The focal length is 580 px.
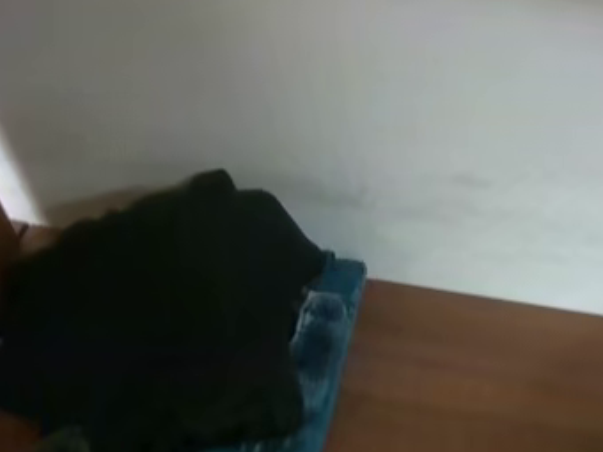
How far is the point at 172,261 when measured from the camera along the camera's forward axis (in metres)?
0.489

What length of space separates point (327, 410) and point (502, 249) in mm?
256

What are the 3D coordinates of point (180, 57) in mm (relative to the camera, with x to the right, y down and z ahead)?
(-107, -151, 545)

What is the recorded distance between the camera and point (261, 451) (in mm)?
490

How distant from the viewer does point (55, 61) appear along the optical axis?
0.582 m

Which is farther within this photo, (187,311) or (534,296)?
(534,296)

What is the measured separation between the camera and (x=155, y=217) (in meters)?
0.517

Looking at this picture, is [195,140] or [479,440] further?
[195,140]

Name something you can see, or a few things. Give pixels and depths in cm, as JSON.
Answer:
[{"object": "black garment", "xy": [155, 334], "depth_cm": 47.4}]

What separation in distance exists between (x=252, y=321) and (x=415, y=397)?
0.219 m

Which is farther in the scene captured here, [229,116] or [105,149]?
[105,149]

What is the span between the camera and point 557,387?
584 millimetres

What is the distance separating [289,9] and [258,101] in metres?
0.098

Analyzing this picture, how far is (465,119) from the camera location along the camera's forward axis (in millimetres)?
513

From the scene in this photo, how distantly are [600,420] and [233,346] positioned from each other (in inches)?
15.29

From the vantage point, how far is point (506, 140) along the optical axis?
51.6 cm

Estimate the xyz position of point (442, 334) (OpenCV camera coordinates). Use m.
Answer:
(0.161, 0.123, 0.638)

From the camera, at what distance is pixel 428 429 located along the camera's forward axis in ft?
1.829
